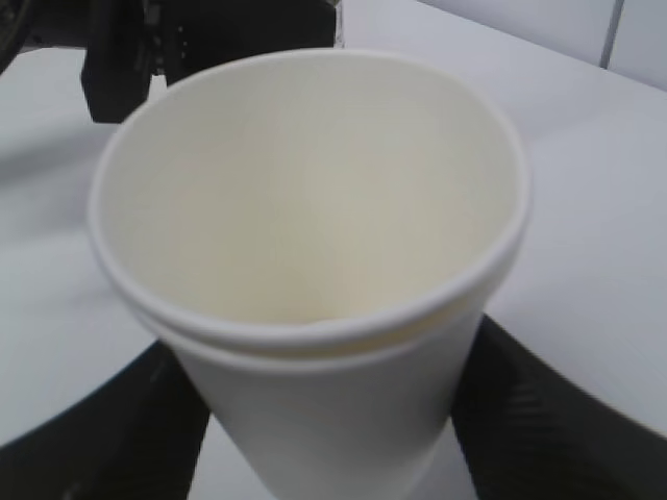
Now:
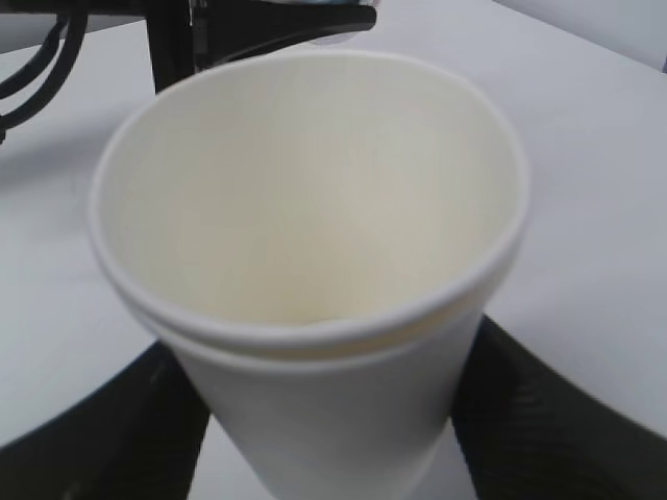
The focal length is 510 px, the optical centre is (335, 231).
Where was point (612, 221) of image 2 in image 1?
[564, 203]
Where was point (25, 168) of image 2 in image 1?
out of view
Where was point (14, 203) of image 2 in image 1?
out of view
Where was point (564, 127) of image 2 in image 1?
[516, 121]
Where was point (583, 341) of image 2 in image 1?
[543, 312]
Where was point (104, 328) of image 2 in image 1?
[74, 330]
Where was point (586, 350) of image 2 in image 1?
[546, 320]
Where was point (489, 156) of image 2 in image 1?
[442, 106]
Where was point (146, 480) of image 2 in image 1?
on the gripper
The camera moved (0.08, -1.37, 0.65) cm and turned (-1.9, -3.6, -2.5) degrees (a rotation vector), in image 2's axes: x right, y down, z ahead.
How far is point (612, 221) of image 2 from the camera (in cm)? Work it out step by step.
Same point in image 1: (564, 203)
Lens distortion: small
Corrected for the turn = (564, 203) rotated by (1.9, 3.6, 2.5) degrees = (606, 196)
Shift in y = 196 - 221 = -25 px
Pixels from centre = 196 - 231 = -35 px
Depth = (focal length × move down - pixels from centre × move ahead) / shift = (510 × (-1.37) - (-35) × 0.65) / (-25) = (-698.7 - (-22.75)) / (-25) = -675.95 / (-25) = 27.0 cm
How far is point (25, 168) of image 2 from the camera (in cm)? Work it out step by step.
Same point in image 1: out of view, so can't triangulate
Estimated depth ≈ 37.7 cm
